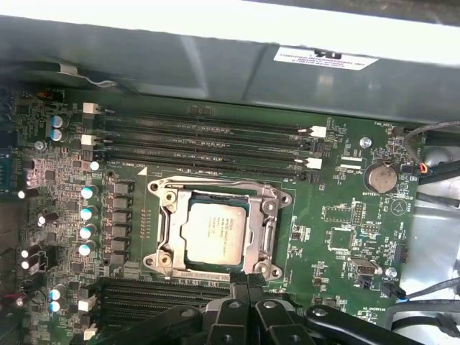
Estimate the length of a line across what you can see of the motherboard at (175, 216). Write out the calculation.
Physical size ≈ 28.7 cm
Opposite edges: (27, 216), (411, 216)
Apparent size = 411 - 27 = 384 px
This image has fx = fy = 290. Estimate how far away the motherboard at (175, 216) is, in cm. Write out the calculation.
Depth = focal length * physical size / apparent size = 290 * 28.7 / 384 = 21.7 cm
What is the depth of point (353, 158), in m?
0.21
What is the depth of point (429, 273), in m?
0.23
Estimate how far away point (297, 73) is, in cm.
11.2
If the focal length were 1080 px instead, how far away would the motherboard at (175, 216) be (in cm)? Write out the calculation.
Depth = focal length * physical size / apparent size = 1080 * 28.7 / 384 = 80.7 cm
